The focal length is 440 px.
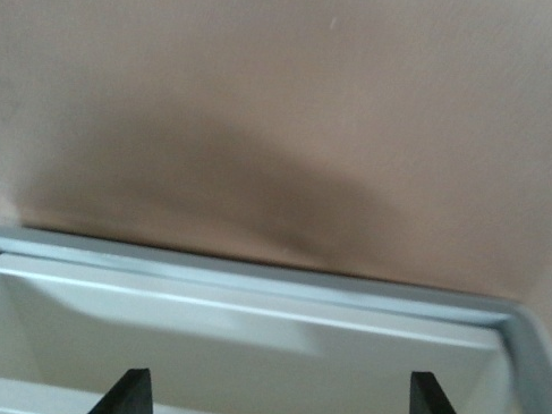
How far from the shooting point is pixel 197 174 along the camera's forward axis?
205mm

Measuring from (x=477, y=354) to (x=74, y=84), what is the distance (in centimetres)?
21.5

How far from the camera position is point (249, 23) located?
0.165 metres

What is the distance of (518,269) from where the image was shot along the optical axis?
0.196 m

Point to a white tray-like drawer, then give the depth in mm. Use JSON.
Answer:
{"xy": [282, 287], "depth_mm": 209}

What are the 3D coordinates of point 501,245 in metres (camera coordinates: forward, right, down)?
(0.191, 0.102, 0.017)

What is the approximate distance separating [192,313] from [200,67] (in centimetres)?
11.2

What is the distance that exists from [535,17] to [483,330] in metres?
0.135

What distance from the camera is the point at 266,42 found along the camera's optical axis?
0.167 meters

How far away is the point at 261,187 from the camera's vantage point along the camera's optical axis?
0.201m

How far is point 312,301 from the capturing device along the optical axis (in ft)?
0.678

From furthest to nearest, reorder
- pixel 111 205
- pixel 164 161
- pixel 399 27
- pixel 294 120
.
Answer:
pixel 111 205 > pixel 164 161 > pixel 294 120 > pixel 399 27

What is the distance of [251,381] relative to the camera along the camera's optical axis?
0.769ft

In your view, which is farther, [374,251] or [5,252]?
[5,252]

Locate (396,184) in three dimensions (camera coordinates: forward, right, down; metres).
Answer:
(0.186, 0.052, -0.010)

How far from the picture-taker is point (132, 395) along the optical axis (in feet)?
0.442

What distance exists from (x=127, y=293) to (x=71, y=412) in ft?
0.211

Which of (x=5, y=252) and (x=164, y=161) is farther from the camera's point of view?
(x=5, y=252)
